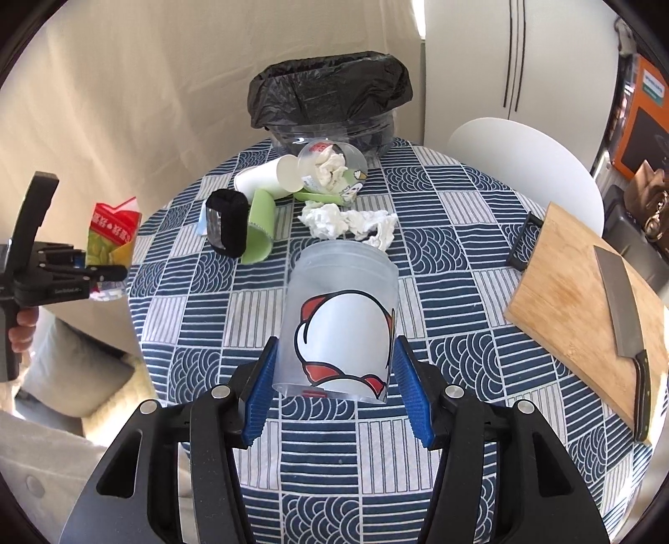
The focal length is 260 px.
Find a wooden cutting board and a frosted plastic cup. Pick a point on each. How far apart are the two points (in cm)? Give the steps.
Wooden cutting board: at (544, 312), depth ≈ 20.9 cm
Frosted plastic cup: at (340, 309), depth ≈ 10.1 cm
Offset in the image plane ≈ 22.9 cm
Depth offset = 20.9 - 10.1 = 10.8 cm
Total distance = √(offset in the image plane² + depth offset²) = √(22.9² + 10.8²) = 25.3 cm
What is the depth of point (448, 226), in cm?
31.4
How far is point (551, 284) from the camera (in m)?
0.22
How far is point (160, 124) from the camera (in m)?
0.47
